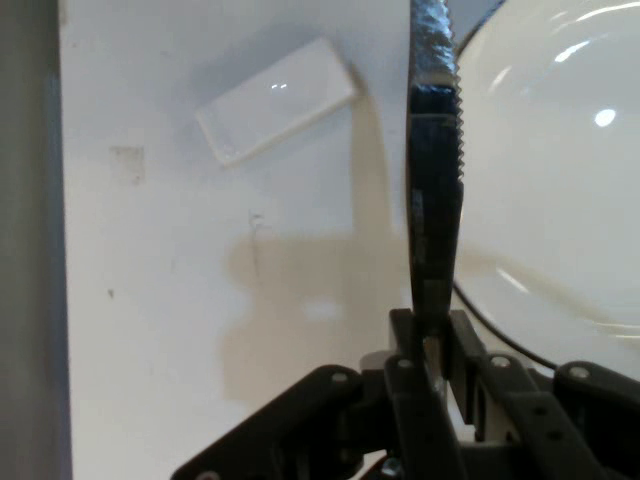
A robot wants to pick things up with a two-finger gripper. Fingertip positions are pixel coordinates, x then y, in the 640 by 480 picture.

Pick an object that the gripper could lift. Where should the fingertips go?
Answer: [[253, 55], [304, 156]]

